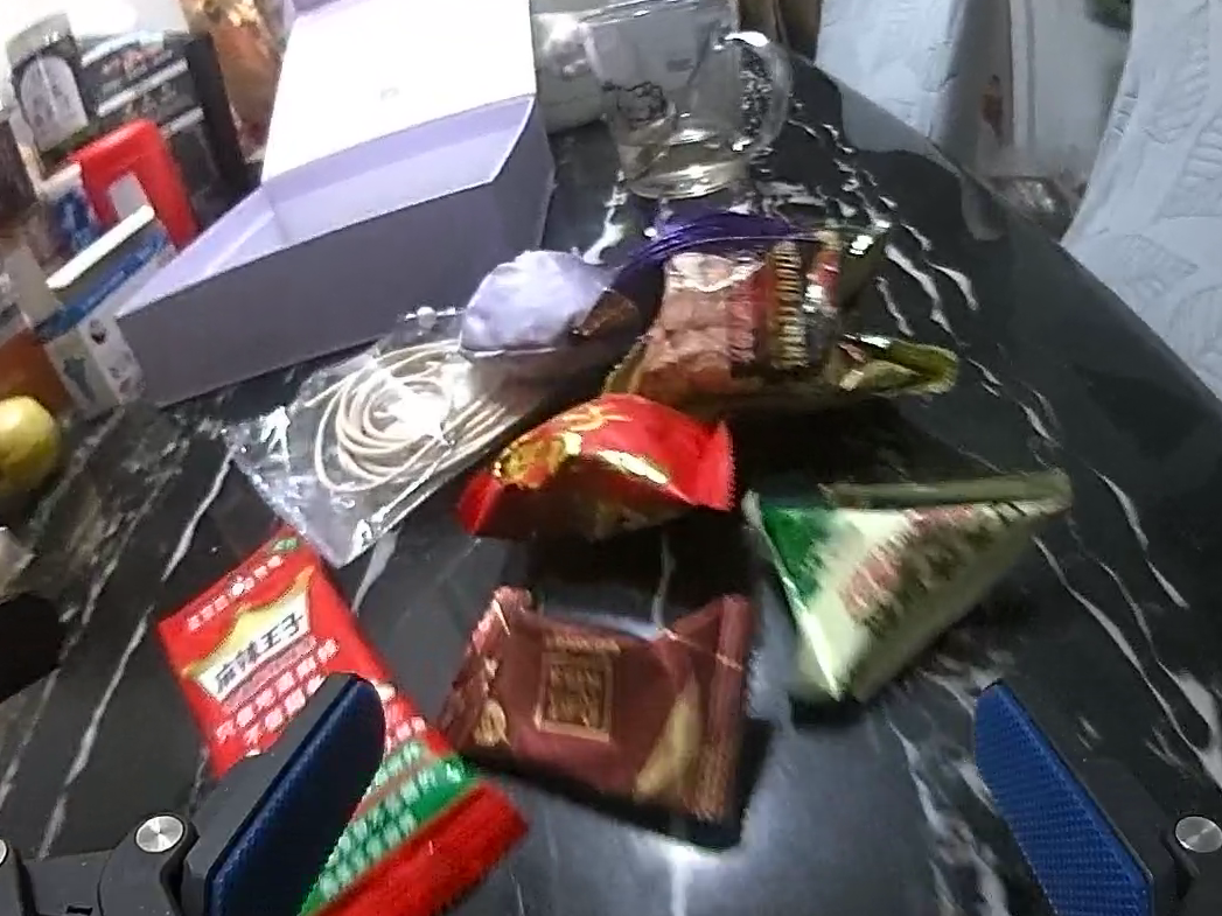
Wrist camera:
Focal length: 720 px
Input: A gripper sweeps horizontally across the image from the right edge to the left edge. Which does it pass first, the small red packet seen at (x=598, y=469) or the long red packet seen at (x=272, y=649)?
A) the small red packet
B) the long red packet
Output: A
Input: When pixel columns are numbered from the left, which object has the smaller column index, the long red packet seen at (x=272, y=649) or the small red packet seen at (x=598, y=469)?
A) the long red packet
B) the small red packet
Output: A
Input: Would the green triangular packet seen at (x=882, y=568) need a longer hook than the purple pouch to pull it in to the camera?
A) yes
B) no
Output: B
